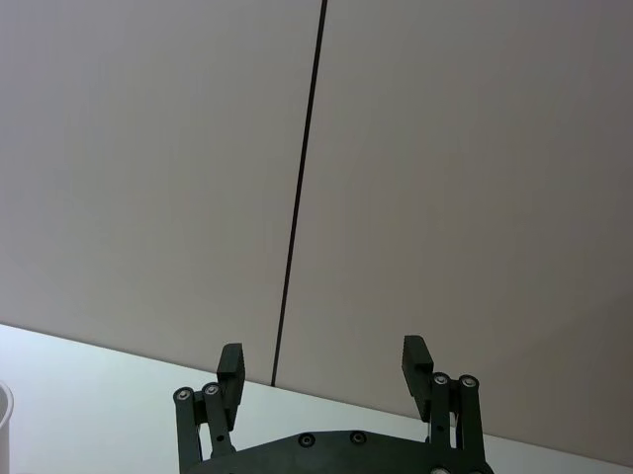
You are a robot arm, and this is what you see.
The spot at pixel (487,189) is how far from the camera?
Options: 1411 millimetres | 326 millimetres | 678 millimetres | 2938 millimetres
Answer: 326 millimetres
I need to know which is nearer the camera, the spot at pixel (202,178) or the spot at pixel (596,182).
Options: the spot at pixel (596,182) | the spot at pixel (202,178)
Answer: the spot at pixel (596,182)
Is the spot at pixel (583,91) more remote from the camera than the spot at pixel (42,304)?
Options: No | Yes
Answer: No
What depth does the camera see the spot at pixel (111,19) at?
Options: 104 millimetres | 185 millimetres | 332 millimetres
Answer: 332 millimetres
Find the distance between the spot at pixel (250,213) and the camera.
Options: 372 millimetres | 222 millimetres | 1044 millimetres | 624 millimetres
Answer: 372 millimetres
